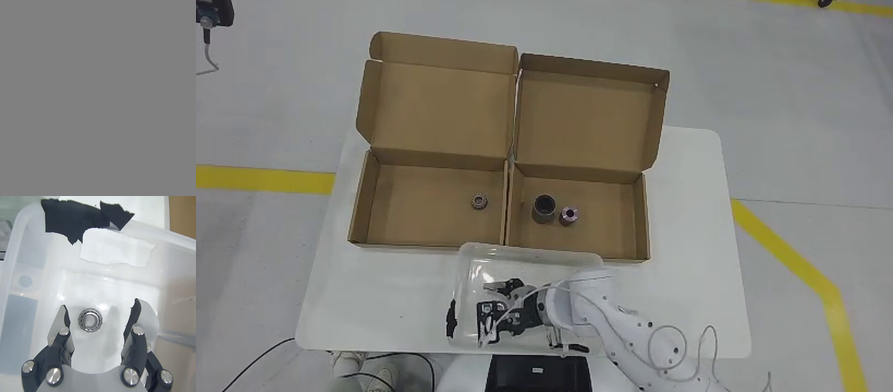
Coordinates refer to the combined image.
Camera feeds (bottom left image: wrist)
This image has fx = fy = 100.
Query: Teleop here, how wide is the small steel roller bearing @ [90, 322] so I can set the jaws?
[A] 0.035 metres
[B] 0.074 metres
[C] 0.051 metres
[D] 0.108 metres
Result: [A] 0.035 metres
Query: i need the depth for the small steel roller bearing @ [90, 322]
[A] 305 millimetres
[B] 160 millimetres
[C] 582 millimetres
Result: [B] 160 millimetres
